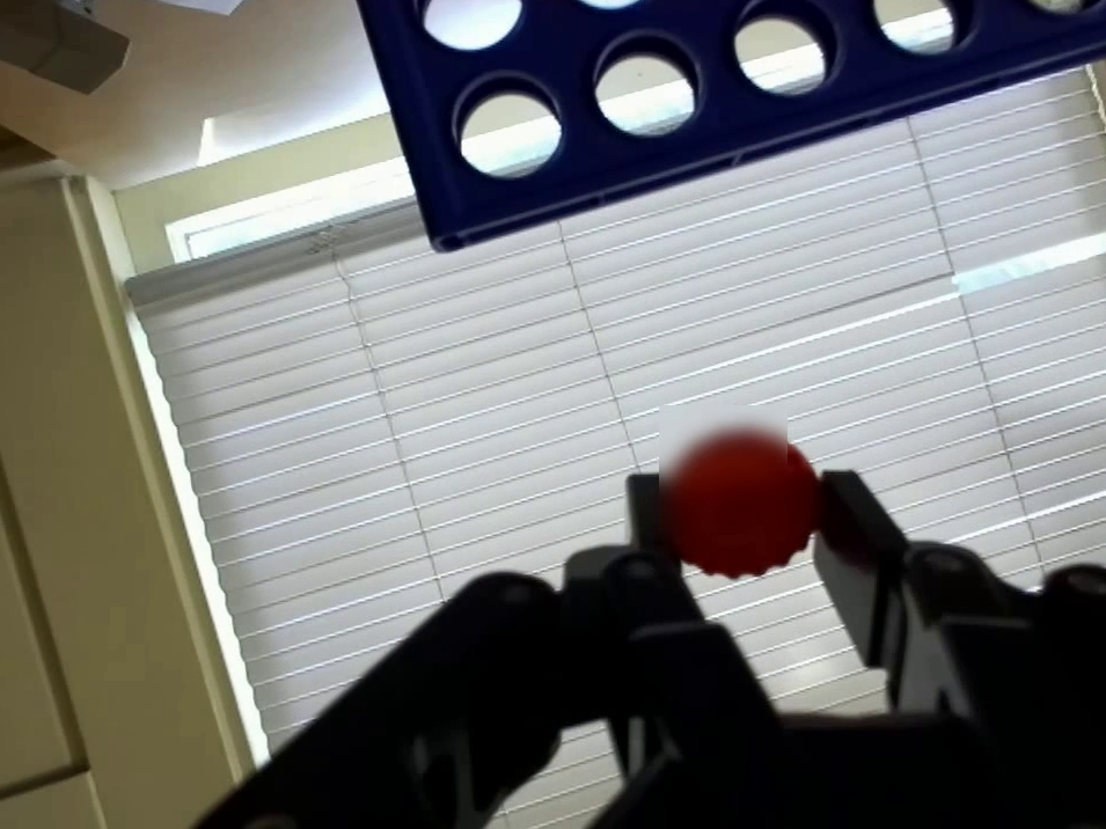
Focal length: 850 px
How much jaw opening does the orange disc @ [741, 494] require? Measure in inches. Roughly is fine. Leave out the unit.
1
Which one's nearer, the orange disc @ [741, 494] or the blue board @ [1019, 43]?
orange disc
